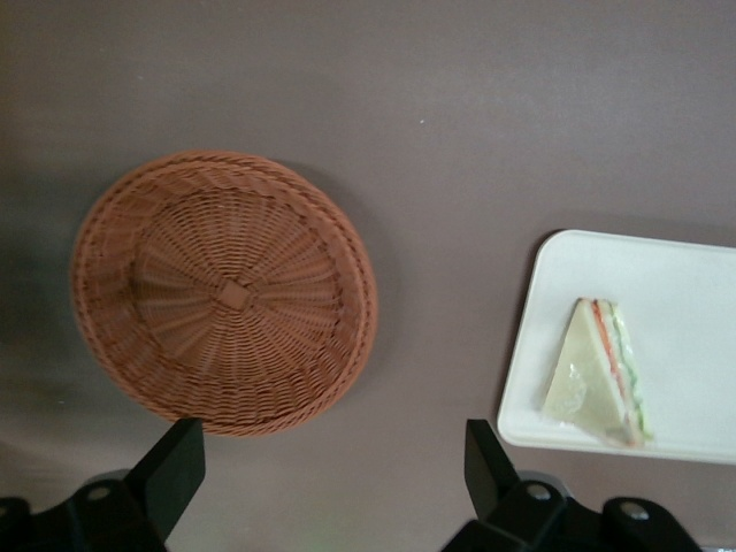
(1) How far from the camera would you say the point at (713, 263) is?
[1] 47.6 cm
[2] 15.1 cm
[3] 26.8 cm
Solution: 1
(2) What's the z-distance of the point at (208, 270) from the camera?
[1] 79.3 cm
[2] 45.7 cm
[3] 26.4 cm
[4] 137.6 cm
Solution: 2
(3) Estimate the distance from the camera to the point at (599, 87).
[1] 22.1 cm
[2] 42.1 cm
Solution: 2
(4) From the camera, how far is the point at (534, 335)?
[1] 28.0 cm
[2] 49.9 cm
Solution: 2
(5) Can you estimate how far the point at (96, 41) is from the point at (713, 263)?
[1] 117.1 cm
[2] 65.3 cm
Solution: 2
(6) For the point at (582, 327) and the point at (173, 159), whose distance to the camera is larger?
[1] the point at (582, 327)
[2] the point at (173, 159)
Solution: 1
